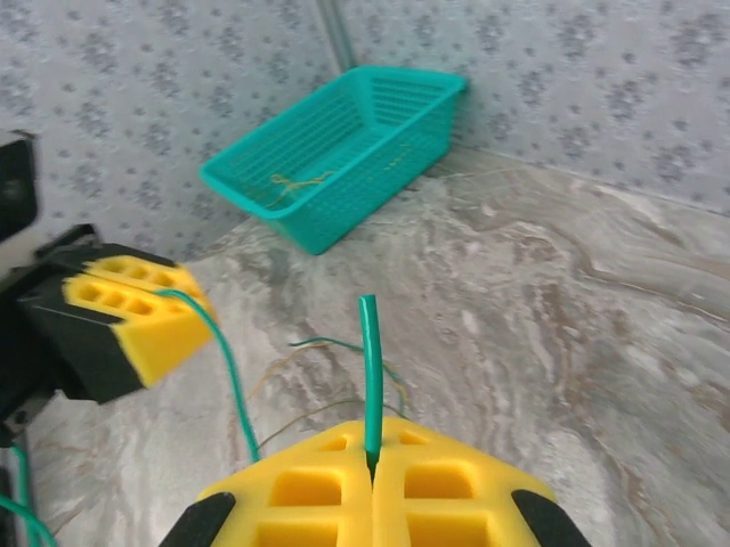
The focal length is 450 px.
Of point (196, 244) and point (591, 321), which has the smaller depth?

I'd say point (591, 321).

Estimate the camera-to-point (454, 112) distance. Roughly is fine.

It's about 27 in away.

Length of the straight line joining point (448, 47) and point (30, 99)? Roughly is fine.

~22 in

